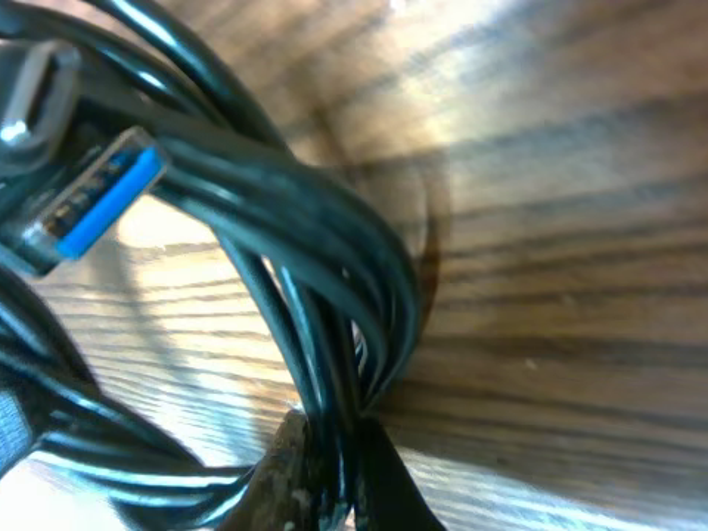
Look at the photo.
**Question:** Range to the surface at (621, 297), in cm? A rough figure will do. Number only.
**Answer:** 6

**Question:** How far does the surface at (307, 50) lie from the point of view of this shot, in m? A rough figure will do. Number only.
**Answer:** 0.08

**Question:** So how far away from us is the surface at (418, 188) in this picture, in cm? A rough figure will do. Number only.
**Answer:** 7

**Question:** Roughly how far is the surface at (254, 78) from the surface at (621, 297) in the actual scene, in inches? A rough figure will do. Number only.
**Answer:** 3

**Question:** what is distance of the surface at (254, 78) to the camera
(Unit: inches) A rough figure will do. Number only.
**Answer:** 3

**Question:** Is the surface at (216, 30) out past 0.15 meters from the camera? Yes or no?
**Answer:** No

